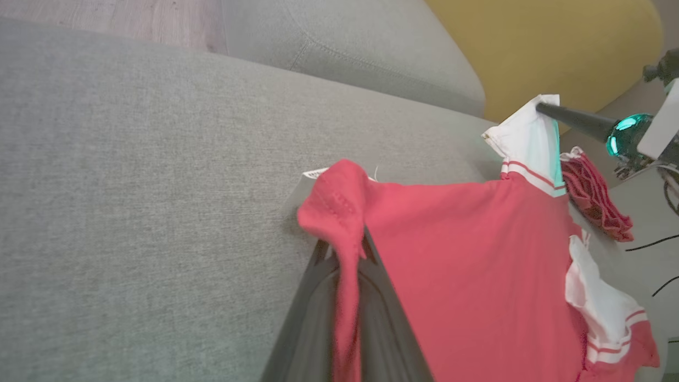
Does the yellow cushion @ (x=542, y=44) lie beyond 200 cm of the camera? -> No
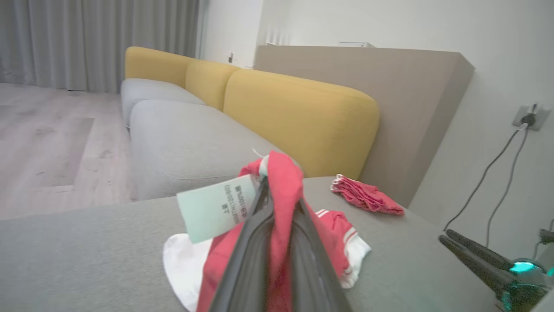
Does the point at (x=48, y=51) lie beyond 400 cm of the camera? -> No
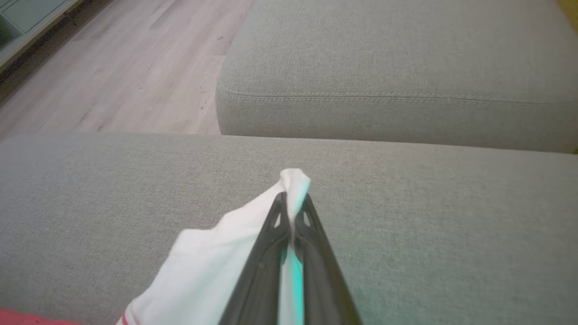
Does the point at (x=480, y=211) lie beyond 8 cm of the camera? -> Yes
